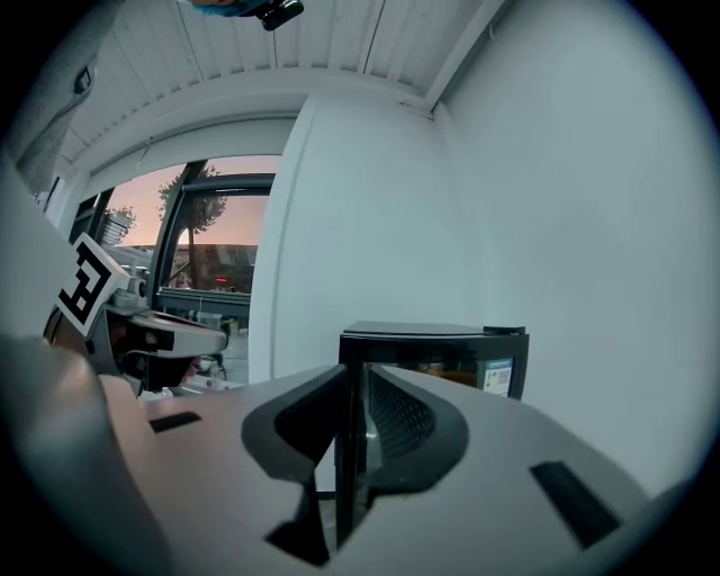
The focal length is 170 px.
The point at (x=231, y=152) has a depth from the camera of 86.4 cm.
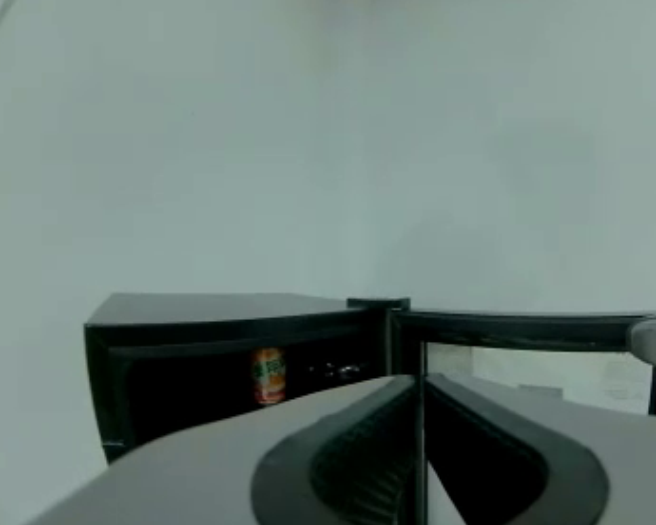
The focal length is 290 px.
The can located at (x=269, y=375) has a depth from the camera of 47.5 cm.
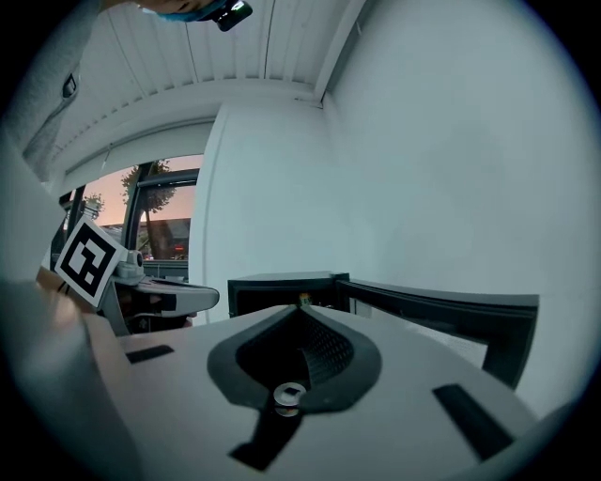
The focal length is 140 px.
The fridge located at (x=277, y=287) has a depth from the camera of 41.6 cm.
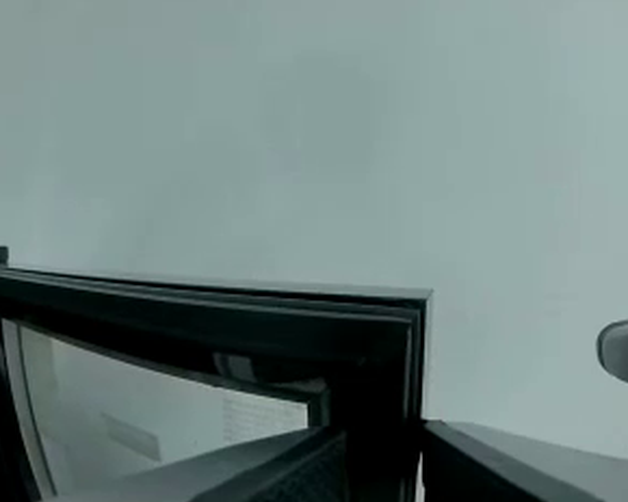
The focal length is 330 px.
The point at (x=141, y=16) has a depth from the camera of 61.8 cm.
